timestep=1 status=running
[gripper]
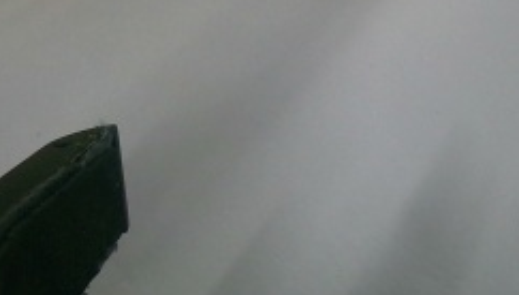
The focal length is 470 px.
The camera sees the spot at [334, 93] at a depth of 16.5 centimetres.
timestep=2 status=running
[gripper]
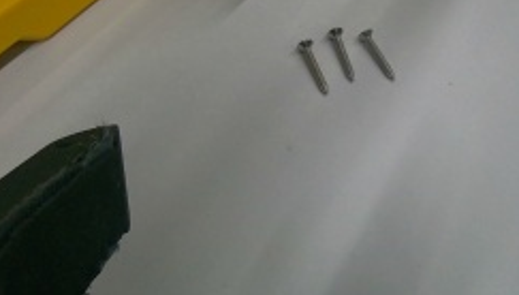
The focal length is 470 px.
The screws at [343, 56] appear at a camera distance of 18.8 centimetres.
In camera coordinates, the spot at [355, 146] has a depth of 17.0 centimetres.
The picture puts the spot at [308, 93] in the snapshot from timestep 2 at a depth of 18.2 centimetres.
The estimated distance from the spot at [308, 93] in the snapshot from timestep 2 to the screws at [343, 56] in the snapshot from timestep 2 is 2.3 centimetres.
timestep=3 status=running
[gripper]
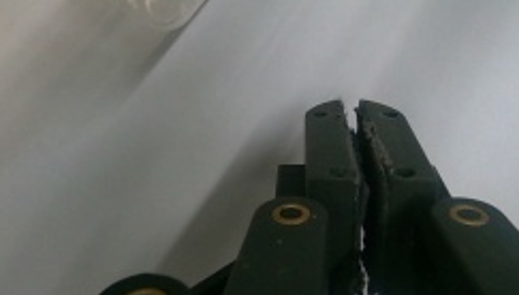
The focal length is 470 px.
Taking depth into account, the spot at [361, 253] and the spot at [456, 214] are 2.2 centimetres apart.
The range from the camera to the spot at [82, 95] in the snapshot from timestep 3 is 12.9 centimetres.
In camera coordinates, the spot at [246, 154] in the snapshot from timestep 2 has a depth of 16.9 centimetres.
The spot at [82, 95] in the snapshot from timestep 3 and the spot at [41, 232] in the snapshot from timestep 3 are 3.6 centimetres apart.
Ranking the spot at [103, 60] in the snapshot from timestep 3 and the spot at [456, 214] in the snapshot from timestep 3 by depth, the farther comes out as the spot at [103, 60] in the snapshot from timestep 3.
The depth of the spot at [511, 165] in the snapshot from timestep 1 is 14.9 centimetres.
